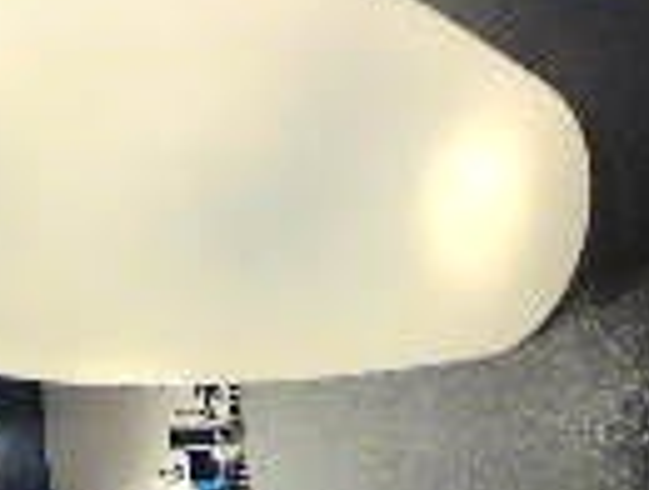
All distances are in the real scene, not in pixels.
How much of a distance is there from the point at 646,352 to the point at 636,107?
0.171ft

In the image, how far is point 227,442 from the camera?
487.4 centimetres

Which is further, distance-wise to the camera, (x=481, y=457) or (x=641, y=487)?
(x=481, y=457)

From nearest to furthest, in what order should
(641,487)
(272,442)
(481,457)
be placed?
(641,487) → (481,457) → (272,442)

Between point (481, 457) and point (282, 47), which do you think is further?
point (481, 457)

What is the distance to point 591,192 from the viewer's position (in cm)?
6.6

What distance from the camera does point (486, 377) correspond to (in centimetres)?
9.3

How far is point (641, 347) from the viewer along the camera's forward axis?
0.050m

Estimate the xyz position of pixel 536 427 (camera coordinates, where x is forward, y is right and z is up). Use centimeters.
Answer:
(7.3, 4.5, -4.4)

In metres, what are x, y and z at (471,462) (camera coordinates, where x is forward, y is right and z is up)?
(0.094, 0.036, -0.063)

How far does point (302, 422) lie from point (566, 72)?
0.284 m

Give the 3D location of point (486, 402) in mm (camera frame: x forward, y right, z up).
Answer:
(92, 41, -44)

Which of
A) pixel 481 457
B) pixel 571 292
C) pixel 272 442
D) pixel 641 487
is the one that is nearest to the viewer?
pixel 641 487

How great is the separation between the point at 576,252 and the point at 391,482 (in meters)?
0.122

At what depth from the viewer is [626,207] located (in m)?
0.057

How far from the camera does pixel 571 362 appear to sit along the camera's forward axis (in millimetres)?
66

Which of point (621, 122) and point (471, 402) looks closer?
point (621, 122)

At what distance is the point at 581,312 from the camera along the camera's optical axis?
0.065 metres

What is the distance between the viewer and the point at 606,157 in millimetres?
63

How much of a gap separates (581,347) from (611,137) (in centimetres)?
4.8

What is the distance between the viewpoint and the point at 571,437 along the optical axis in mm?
62

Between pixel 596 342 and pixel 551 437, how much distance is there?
1.02 inches

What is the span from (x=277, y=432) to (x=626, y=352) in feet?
1.273
